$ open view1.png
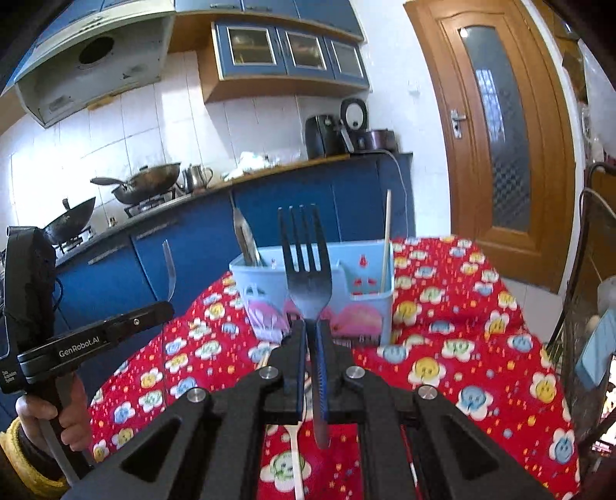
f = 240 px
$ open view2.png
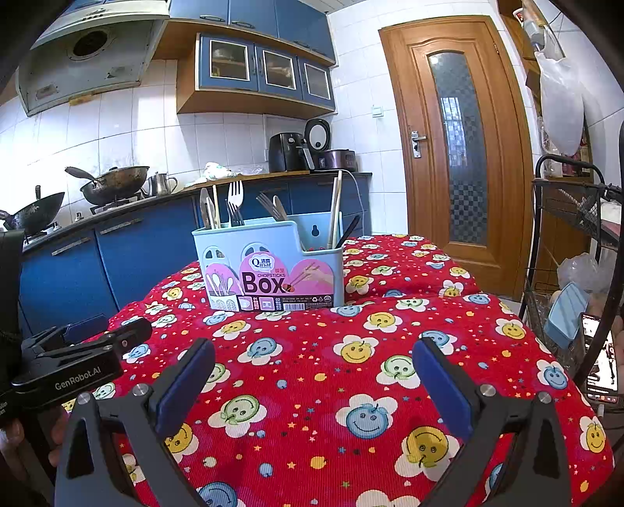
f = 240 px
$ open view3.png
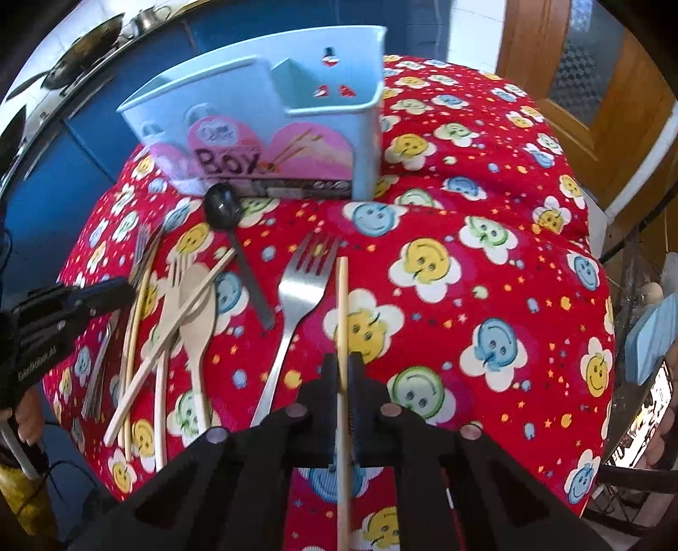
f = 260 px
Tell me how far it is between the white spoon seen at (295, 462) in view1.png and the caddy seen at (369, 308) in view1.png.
roughly 0.167m

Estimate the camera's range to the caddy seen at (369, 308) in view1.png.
Estimated at 0.239m.

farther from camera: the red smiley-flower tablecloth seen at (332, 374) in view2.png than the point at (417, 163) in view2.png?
no

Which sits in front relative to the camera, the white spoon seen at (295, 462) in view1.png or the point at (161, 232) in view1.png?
I'd say the white spoon seen at (295, 462) in view1.png.

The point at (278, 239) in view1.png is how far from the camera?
Roughly 0.931m.

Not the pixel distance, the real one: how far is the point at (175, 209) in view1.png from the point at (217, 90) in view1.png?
Estimated: 0.747m.

